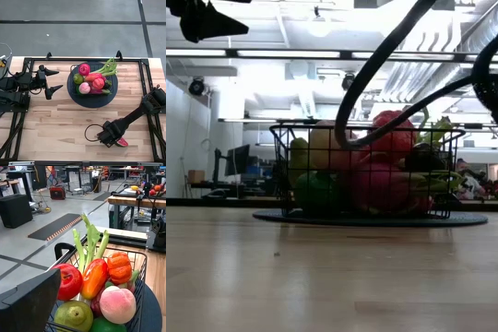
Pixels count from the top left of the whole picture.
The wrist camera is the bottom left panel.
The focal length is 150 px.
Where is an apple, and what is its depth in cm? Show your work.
Position in the image: (69, 281)
Edges: (65, 263), (72, 298)
Size in the image = sqrt((72 - 65)^2 + (298 - 263)^2) = 36 px
True size ≈ 7.6 cm
Distance from the camera = focal length * true size / size in the image = 150 * 7.6 / 36 = 31.7 cm
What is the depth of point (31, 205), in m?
4.089
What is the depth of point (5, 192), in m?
3.584
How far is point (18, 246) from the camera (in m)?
2.564
